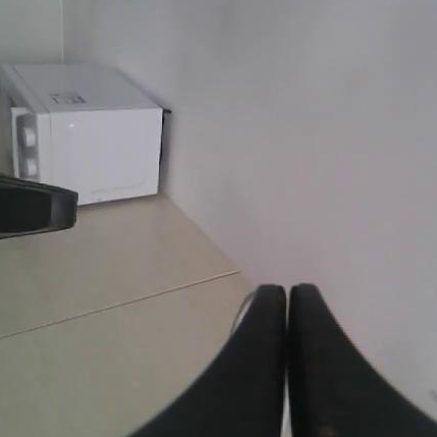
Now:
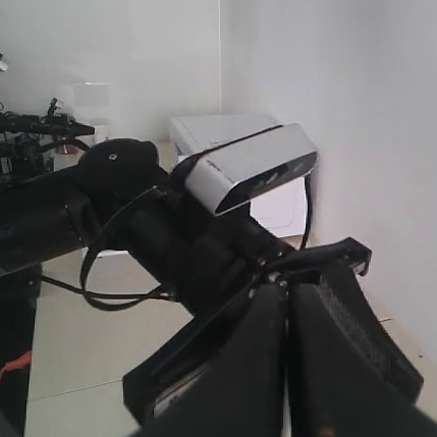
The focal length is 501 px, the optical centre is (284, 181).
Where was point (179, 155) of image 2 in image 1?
[12, 107]
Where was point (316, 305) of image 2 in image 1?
on the gripper
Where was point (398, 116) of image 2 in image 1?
[249, 79]
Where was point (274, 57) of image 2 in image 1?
[124, 8]
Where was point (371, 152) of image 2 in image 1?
[223, 112]
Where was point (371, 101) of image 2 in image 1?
[223, 62]
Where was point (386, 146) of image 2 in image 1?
[237, 107]
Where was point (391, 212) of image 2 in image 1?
[241, 171]
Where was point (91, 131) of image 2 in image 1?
out of view
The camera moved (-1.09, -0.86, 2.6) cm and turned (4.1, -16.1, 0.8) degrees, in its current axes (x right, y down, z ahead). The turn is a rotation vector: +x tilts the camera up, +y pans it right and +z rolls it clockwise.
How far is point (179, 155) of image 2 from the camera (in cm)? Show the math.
Same point in image 1: (12, 107)
Lens distortion: small
Without the rotation = (12, 107) rotated by (-4.1, 16.1, -0.8) degrees = (175, 152)
Shift in x = 175 − 179 = -4 px, too small to triangulate
Estimated depth ≈ 143.9 cm
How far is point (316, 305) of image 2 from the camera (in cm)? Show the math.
Same point in image 1: it moves with the camera, so can't triangulate
Estimated depth ≈ 10.4 cm
